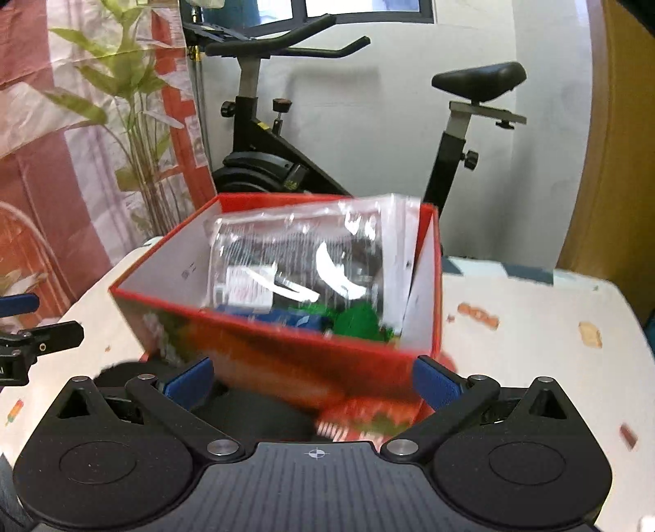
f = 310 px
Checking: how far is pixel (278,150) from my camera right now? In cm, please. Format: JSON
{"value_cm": 82}
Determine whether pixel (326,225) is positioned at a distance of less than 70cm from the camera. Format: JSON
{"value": true}
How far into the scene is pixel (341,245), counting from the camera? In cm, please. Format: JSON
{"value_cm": 35}
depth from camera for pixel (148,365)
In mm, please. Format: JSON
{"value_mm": 296}
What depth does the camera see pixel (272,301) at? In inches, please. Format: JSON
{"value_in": 14}
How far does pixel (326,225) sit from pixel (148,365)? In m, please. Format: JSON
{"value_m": 0.26}
